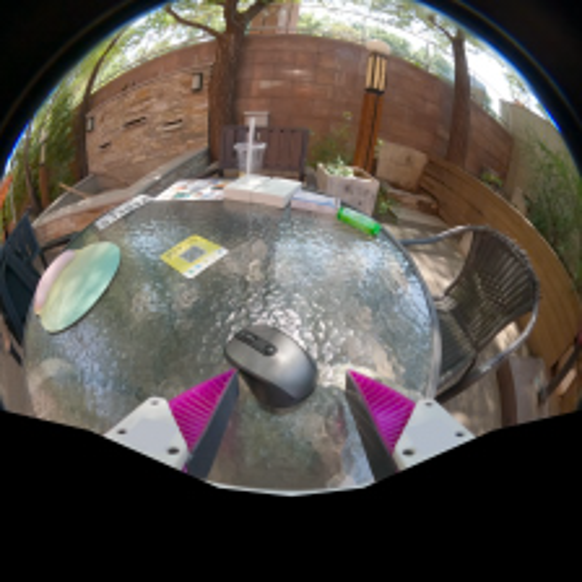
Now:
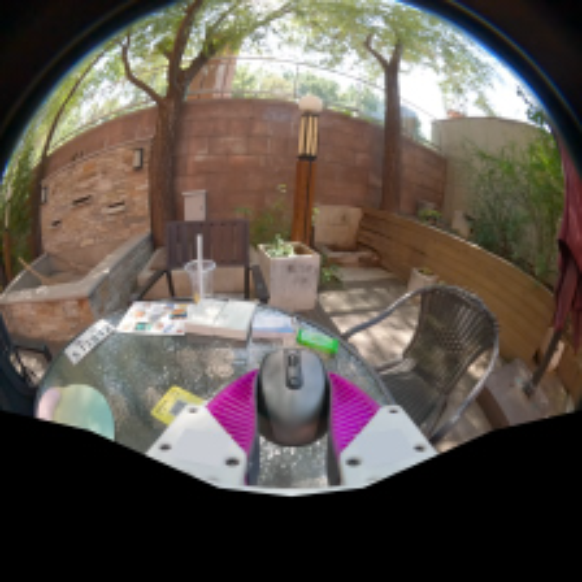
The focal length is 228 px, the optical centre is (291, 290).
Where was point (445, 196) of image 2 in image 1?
[508, 171]
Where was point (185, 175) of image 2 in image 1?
[248, 97]
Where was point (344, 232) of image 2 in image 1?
[407, 173]
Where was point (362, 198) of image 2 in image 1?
[428, 145]
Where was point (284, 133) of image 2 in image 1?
[352, 70]
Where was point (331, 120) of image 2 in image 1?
[401, 67]
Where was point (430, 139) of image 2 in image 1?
[498, 113]
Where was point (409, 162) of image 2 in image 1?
[477, 126]
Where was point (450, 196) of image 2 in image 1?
[513, 172]
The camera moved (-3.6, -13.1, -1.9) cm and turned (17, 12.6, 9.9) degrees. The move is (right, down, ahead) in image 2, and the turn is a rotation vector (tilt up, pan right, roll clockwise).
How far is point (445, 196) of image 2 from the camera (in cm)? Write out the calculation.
Match in image 1: (508, 171)
Lens distortion: too large to triangulate
Estimated depth ≈ 371.6 cm
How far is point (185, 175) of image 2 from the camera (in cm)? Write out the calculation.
Match in image 1: (248, 97)
Lens distortion: too large to triangulate
Estimated depth ≈ 265.8 cm
